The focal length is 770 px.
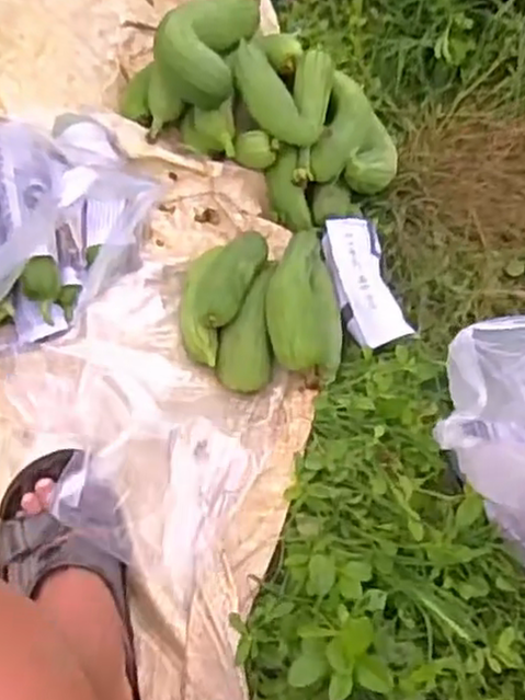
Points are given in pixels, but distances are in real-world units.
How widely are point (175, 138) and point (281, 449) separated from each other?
0.471 meters

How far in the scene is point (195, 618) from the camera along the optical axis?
704 millimetres

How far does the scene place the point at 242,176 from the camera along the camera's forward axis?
1.015 metres

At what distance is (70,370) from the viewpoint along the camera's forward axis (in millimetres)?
839

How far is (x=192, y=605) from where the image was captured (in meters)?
0.713

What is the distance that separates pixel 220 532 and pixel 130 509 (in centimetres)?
9.2

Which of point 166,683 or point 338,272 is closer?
point 166,683

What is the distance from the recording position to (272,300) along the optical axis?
877 mm

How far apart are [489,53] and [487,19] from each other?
44mm

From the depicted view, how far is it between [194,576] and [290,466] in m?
0.154

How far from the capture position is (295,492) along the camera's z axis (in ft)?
2.605

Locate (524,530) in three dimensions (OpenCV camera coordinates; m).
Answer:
(0.266, 0.183, 0.767)

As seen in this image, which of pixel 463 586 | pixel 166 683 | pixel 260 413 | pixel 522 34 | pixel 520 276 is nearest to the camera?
pixel 166 683

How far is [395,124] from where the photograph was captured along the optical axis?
1.131 metres

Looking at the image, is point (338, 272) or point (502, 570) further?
point (338, 272)

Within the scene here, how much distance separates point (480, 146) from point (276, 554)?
0.684 metres

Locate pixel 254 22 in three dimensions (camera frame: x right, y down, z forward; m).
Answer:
(-0.010, -0.422, 1.052)

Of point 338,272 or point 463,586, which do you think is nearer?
point 463,586

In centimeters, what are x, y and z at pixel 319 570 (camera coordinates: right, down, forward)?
(5.4, 21.0, 71.8)

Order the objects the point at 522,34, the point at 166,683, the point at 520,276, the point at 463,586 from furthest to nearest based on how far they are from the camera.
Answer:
the point at 522,34, the point at 520,276, the point at 463,586, the point at 166,683

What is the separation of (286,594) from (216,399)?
235 millimetres

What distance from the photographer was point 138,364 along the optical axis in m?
0.866

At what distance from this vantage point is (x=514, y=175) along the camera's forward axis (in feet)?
3.607
